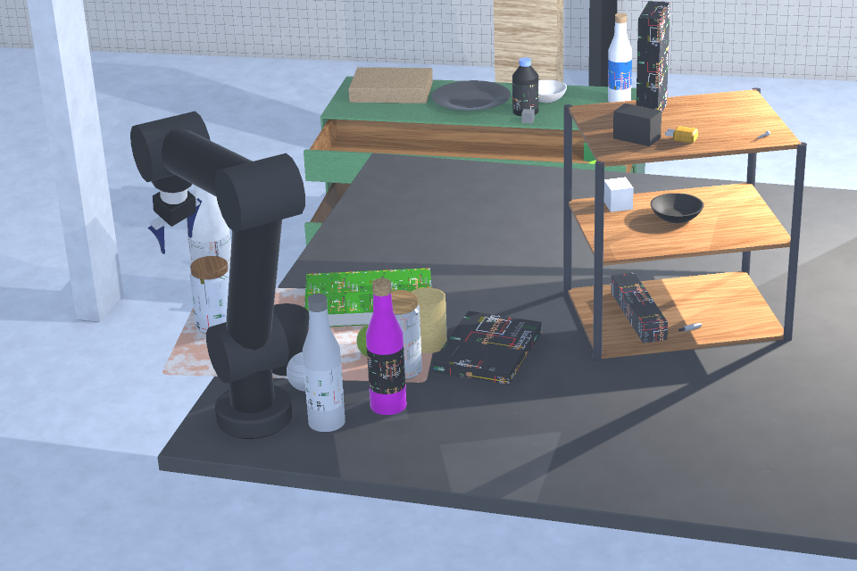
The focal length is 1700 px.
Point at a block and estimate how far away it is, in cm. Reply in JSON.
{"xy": [636, 124], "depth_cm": 278.5}
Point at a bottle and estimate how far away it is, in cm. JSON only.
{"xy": [322, 369], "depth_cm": 269.2}
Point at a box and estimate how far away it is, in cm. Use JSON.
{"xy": [639, 308], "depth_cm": 297.7}
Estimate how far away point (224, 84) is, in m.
5.833
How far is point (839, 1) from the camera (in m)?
5.533
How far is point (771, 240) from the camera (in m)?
2.872
